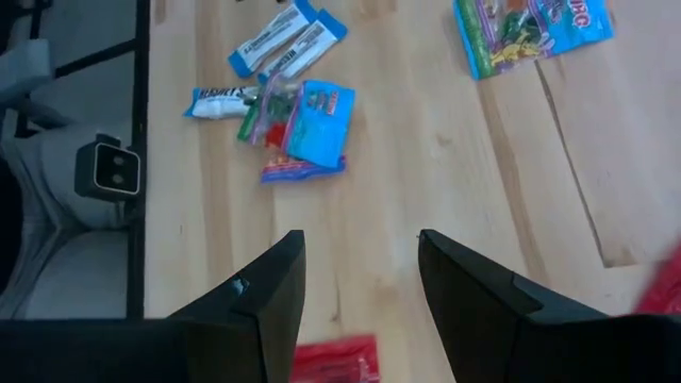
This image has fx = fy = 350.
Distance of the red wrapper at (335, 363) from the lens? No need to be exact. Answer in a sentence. The distance between the lens and the red wrapper at (335, 363) is 25 centimetres.
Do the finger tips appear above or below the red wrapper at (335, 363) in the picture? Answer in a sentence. The finger tips appear above the red wrapper at (335, 363) in the picture.
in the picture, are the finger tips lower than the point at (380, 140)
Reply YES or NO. YES.
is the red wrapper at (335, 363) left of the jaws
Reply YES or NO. YES.
